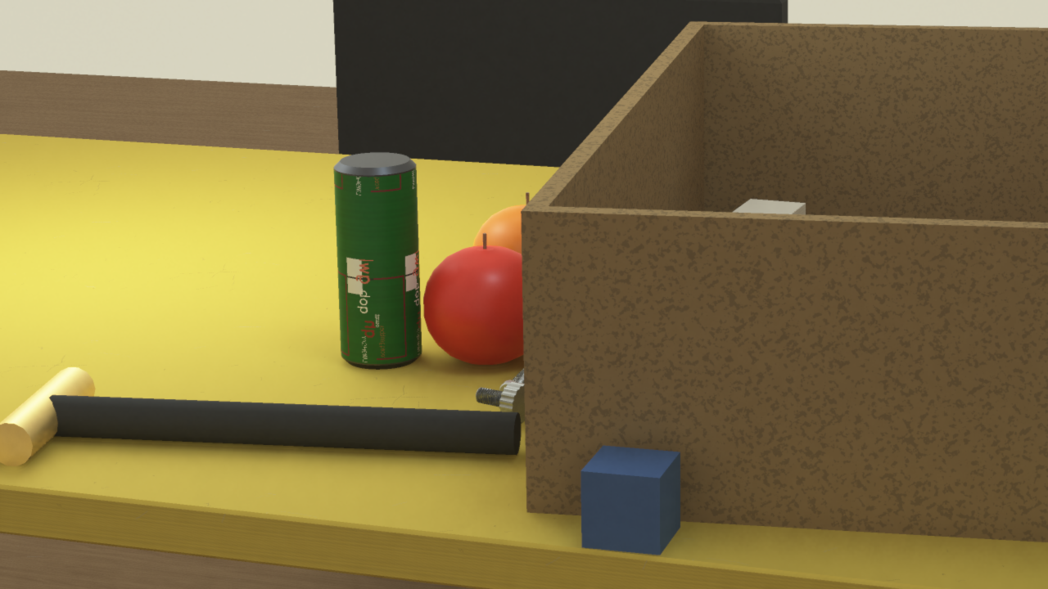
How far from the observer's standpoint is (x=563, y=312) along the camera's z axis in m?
1.383

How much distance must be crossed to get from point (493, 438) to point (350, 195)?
229mm

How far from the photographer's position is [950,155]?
6.269 feet

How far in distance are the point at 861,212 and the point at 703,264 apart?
600mm

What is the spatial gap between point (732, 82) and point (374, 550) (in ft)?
2.126

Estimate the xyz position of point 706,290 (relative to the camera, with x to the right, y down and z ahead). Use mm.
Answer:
(96, -2, 1363)

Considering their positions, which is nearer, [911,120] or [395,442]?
[395,442]

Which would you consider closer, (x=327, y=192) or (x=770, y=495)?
(x=770, y=495)

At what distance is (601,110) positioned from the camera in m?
3.149

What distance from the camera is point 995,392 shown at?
134.5 cm

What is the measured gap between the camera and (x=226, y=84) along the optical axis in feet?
21.776

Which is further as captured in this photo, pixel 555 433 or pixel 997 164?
pixel 997 164

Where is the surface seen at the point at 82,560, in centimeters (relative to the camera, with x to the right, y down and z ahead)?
(-58.5, 35.3, 343.2)

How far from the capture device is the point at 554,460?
1.407 metres

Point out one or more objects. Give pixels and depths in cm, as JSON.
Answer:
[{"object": "can", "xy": [378, 260], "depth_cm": 165.5}, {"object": "block", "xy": [630, 500], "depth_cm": 135.0}]

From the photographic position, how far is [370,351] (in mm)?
1672

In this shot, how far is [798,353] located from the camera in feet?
4.468

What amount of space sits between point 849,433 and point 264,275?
659 mm
